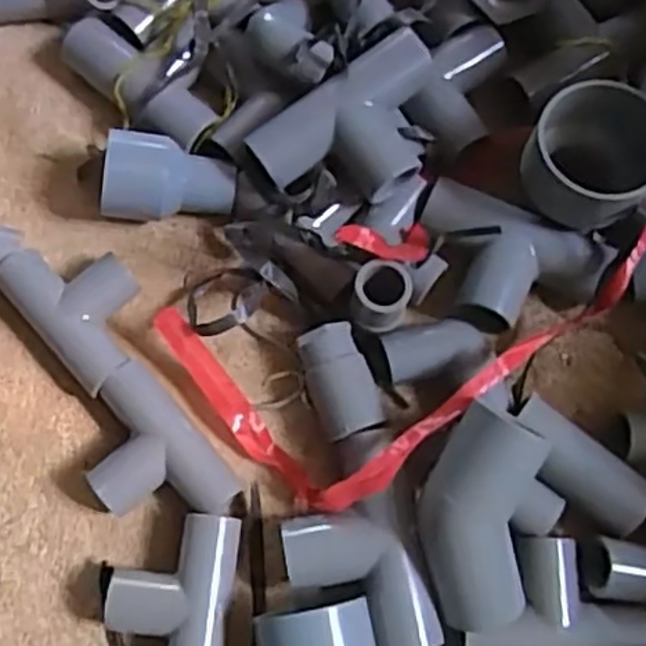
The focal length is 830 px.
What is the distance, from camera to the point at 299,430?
44.6cm

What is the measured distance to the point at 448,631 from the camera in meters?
0.40

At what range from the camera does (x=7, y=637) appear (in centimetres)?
41.8

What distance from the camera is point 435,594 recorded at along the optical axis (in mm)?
399

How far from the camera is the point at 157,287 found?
1.514ft

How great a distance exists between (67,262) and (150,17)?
0.505 feet

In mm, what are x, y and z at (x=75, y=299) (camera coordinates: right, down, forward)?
(-131, -12, 438)

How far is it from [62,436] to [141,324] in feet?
0.24

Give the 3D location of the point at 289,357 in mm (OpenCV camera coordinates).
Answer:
(-18, 19, 453)

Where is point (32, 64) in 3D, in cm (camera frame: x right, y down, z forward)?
(-17.9, -15.9, 50.1)

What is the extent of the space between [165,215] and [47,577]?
198 millimetres

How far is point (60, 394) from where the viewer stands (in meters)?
0.45

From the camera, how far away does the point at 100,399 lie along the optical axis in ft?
1.43

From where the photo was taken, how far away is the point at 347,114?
43.3cm

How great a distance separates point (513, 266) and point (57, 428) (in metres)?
0.26

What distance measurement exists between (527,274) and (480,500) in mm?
130

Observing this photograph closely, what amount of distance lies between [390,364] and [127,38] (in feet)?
0.81

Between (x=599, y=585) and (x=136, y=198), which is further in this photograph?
(x=136, y=198)

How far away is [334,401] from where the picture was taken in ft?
1.38

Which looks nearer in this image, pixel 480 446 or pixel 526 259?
pixel 480 446

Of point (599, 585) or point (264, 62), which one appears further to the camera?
point (264, 62)
